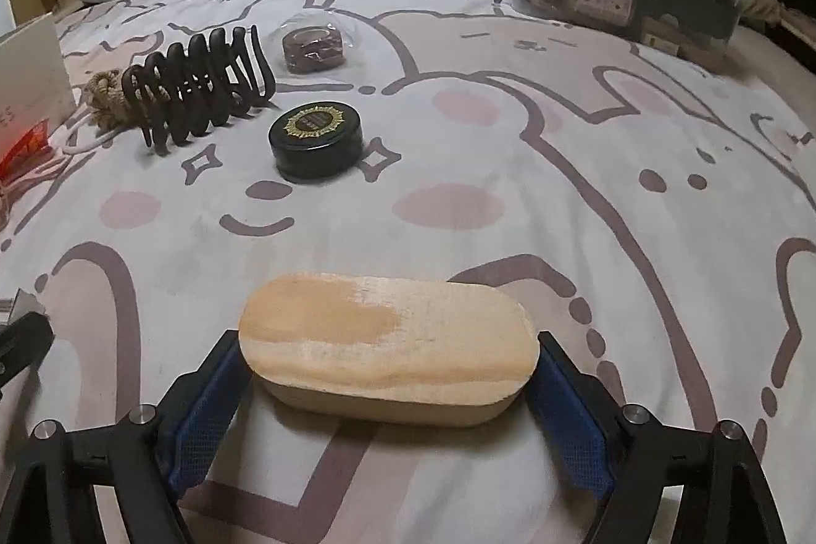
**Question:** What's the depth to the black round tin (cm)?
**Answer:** 17.9

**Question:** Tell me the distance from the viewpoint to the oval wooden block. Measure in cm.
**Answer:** 9.9

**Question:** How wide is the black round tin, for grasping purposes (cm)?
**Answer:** 4.6

